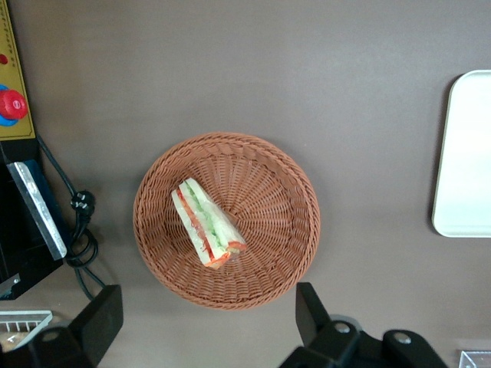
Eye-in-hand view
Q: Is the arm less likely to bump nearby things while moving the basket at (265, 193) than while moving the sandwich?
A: no
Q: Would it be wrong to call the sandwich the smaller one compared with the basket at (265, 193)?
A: no
